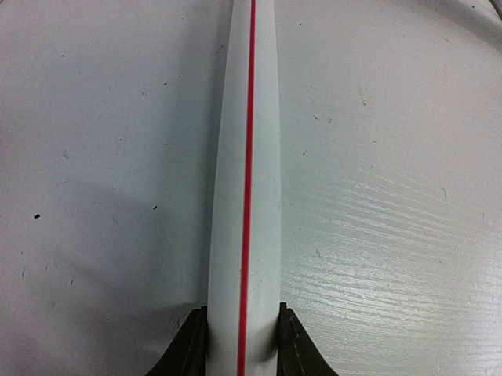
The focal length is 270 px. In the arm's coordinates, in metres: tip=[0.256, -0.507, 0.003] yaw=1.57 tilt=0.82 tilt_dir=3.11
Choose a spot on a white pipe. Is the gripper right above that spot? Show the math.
White pipe: pixel (225, 276)
Spot straight below the gripper: (244, 316)
Gap right in the image ≈ -0.008 m
Gap up in the image ≈ 0.016 m
Image right, in the arm's axes = (cos(yaw), sin(yaw)) = (cos(1.57), sin(1.57)) = (0.001, 1.000)
Image up, in the arm's axes = (-sin(yaw), cos(yaw)) = (-1.000, 0.001)
Move = gap right × image right + gap up × image up = -0.008 × (0.001, 1.000) + 0.016 × (-1.000, 0.001) = (-0.016, -0.008) m
Goal = tip + move = (0.256, -0.507) + (-0.016, -0.008) = (0.240, -0.515) m
Length of the move = √((-0.016)² + (-0.008)²) = 0.018 m
Lined up (within 0.02 m)? 0.018 < 0.02, so yes
